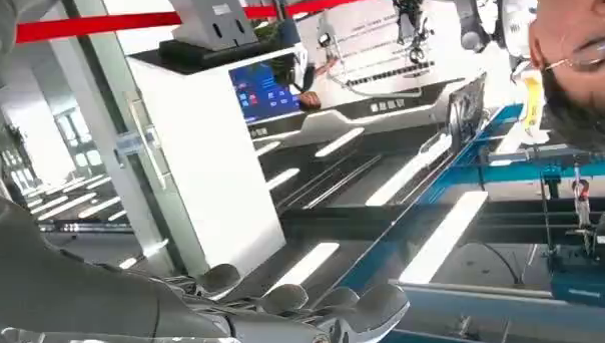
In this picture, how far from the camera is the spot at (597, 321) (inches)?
Roughly 80.8 inches

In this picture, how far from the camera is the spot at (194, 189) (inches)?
Roughly 141.3 inches

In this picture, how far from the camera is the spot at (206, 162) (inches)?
Roughly 145.8 inches

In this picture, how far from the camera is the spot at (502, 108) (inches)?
Roughly 239.3 inches

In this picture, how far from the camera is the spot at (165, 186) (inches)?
Roughly 141.0 inches

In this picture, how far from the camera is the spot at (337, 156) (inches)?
Roughly 272.3 inches

